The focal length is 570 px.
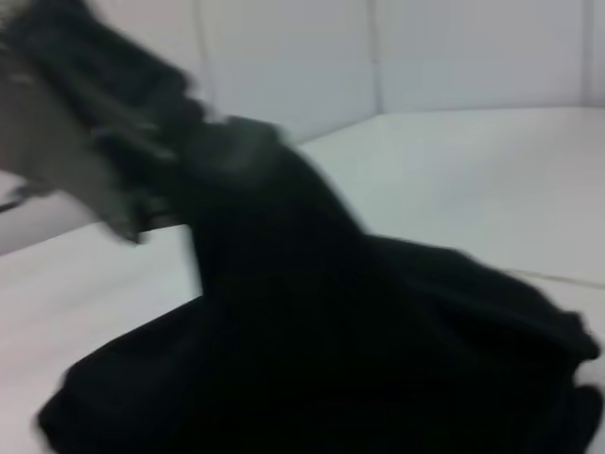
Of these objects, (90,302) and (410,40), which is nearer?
(90,302)

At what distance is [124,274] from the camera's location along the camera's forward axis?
588 millimetres

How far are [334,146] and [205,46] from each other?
277 mm

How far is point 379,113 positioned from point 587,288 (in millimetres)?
862

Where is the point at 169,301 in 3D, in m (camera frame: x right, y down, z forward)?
(-0.121, 0.064, 0.501)

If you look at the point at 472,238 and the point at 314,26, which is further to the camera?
the point at 314,26

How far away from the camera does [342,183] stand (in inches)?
30.52

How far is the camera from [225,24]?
93.4cm

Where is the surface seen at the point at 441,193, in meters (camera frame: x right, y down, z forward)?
(0.153, -0.040, 0.659)

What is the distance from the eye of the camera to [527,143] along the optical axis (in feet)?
2.66

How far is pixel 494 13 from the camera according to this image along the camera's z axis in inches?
39.01

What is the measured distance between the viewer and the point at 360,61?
1.14m

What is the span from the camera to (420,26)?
1.09m

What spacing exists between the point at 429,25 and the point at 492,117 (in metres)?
0.22

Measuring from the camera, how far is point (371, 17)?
113.8 cm

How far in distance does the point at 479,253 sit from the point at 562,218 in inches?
3.95

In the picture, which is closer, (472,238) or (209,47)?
(472,238)

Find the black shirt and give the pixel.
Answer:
(332,349)
